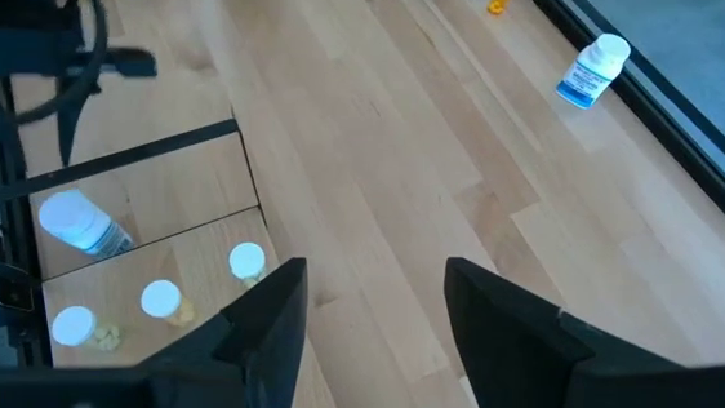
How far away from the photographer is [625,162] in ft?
1.706

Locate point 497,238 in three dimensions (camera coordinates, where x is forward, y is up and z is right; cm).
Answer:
(45.8, -3.7, 14.6)

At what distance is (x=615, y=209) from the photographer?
0.488 meters

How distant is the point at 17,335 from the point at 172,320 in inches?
6.56

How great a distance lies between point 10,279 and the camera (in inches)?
12.48

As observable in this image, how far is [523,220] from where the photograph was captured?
0.472 metres

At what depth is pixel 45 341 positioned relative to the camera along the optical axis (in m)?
0.357

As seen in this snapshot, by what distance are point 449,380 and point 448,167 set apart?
233 millimetres

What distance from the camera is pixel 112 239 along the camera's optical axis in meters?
0.380

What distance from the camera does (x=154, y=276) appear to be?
35.8cm

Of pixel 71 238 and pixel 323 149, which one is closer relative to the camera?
pixel 71 238

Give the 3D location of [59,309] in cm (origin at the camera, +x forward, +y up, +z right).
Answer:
(33.7, -8.9, -25.6)

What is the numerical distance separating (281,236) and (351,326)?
0.117m

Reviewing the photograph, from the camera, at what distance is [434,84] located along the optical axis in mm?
545

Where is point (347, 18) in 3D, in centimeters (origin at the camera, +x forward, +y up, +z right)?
(58.3, 26.1, -2.1)

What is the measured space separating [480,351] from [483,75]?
528 mm

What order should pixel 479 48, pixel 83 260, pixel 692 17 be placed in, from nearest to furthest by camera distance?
pixel 83 260 < pixel 479 48 < pixel 692 17

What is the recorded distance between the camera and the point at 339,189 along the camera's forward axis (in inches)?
18.39

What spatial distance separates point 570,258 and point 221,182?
0.390 m

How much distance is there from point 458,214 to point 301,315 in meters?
0.396

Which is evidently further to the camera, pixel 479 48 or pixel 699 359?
pixel 479 48

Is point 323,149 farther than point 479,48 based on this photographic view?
No

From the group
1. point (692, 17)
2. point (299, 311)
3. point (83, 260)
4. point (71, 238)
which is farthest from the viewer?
point (692, 17)
